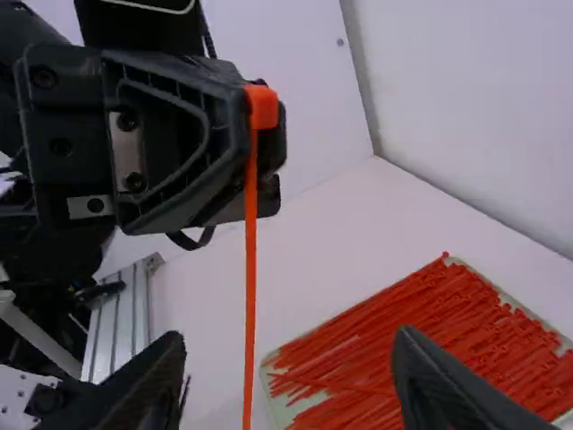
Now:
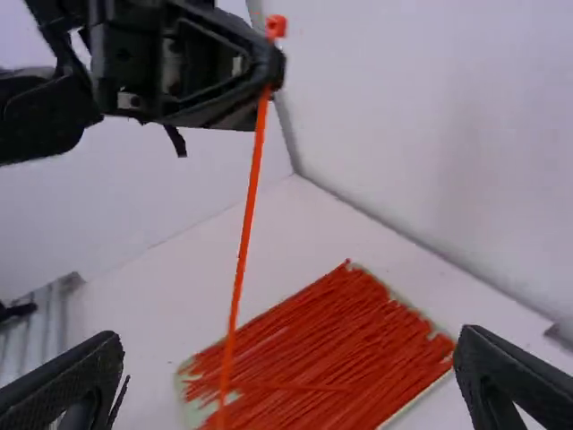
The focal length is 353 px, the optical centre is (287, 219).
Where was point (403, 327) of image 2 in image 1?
[521, 337]
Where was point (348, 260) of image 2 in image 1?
[446, 253]
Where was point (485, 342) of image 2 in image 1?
on the gripper
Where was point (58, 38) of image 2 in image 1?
moved
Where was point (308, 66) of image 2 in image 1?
[402, 34]
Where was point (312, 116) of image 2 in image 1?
[402, 91]
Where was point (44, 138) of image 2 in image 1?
moved
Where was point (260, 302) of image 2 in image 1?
[345, 295]
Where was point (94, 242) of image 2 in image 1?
hidden
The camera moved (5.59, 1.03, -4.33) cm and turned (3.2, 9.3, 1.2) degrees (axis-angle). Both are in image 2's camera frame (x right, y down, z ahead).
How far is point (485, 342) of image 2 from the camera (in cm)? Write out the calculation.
Match in image 1: it moves with the camera, so can't triangulate
Estimated depth ≈ 8.1 cm
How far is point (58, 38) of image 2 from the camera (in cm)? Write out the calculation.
Match in image 1: it moved, so can't triangulate
Estimated depth ≈ 23.1 cm
